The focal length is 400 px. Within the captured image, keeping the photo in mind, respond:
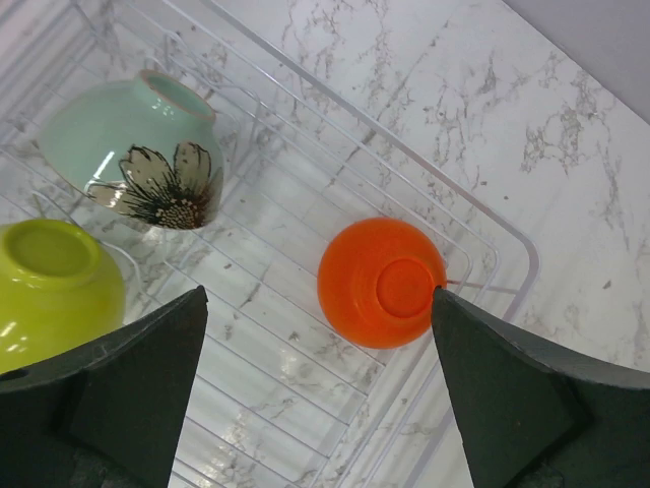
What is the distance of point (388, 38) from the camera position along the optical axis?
0.388 metres

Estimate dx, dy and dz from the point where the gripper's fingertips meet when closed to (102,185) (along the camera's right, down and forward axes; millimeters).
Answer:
(-121, -54, 71)

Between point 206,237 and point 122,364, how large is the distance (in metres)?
0.269

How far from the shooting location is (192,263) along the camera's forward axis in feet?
1.128

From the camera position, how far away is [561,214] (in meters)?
0.404

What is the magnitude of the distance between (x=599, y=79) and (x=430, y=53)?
0.635 ft

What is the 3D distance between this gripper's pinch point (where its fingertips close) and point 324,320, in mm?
214

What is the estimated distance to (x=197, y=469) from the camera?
0.333m

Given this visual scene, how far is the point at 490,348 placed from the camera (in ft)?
0.324

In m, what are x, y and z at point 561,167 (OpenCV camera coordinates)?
(0.246, -0.080, 0.408)

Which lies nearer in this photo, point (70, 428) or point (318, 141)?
point (70, 428)

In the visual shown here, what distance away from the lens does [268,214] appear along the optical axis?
35.7 cm

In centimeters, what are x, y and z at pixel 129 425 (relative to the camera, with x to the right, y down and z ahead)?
(-4.4, 4.1, 9.0)

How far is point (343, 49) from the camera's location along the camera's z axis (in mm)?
380

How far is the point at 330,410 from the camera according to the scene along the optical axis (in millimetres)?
353

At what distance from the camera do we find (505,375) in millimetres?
91

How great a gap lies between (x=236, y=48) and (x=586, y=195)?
1.248ft

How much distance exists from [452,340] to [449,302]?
0.039 ft

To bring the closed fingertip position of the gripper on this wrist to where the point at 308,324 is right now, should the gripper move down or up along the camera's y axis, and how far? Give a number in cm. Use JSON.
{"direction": "down", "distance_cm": 5.1}

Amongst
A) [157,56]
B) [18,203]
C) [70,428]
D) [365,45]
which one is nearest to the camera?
[70,428]

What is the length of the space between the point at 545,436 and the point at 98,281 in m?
0.254

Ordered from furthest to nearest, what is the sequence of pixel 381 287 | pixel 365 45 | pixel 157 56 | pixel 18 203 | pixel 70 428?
pixel 365 45
pixel 157 56
pixel 18 203
pixel 381 287
pixel 70 428

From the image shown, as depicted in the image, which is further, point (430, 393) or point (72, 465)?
point (430, 393)

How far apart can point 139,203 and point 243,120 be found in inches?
6.39

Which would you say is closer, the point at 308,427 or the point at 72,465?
the point at 72,465

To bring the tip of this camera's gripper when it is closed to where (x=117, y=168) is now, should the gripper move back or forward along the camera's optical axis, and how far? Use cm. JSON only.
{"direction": "forward", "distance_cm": 7.2}

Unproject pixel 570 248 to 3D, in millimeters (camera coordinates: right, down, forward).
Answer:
(252, 4, 402)
